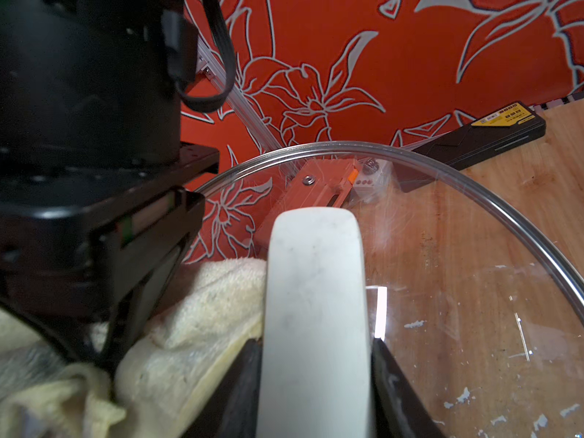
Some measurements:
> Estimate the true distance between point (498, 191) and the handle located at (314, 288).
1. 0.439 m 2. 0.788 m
1
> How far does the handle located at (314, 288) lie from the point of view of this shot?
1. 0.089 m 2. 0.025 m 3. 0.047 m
1
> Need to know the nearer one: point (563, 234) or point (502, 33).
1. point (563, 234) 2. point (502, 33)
1
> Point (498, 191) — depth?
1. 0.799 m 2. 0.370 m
2
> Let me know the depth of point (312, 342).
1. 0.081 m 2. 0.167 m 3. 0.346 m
1
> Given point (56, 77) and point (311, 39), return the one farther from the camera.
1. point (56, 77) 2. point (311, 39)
2
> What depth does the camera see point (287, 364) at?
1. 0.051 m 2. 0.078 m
2
